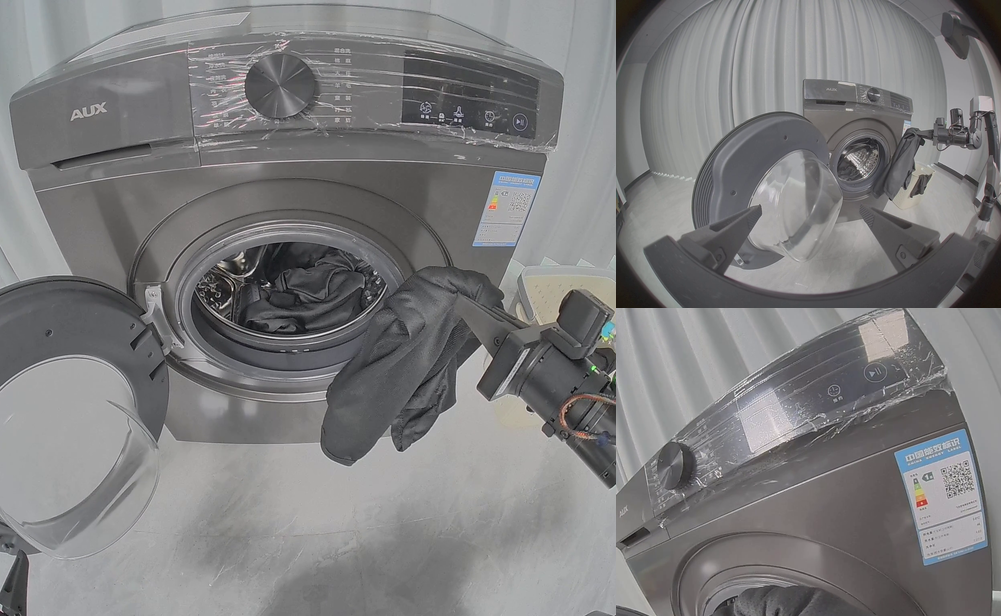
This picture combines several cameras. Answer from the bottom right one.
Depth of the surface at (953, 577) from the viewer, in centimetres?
17.0 centimetres
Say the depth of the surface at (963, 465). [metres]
0.169 metres
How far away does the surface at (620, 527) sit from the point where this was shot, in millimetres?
294 millimetres
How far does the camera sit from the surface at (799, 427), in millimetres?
194 millimetres
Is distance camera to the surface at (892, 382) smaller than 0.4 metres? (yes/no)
yes
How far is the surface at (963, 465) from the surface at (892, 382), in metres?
0.092 metres
